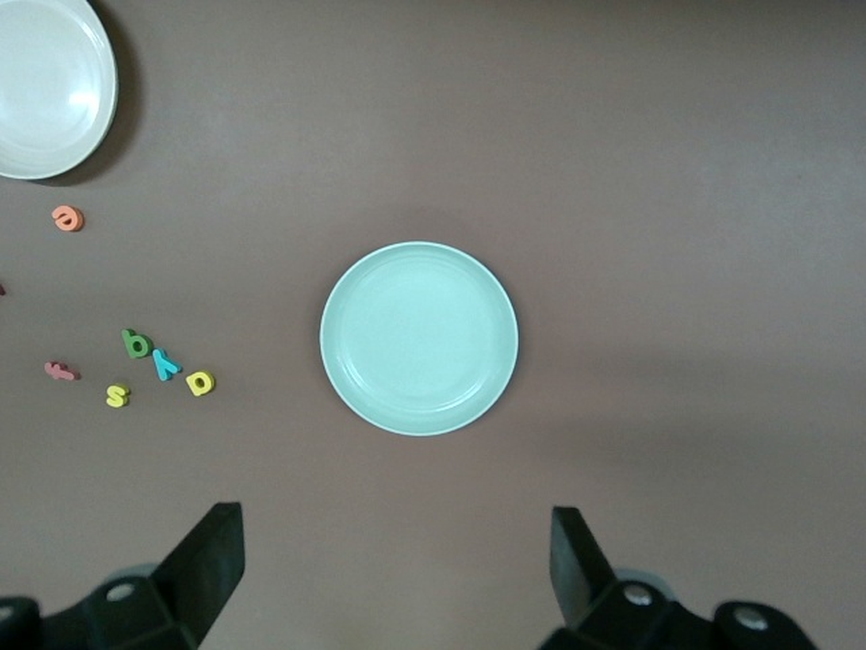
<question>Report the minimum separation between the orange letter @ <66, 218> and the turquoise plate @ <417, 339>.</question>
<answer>27.1 cm</answer>
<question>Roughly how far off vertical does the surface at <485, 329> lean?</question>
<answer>68 degrees</answer>
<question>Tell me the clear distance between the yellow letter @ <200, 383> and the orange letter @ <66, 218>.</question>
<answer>18.9 cm</answer>
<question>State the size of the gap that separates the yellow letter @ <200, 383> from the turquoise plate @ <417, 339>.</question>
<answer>13.0 cm</answer>
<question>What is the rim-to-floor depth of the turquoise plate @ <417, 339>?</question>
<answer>1.9 cm</answer>
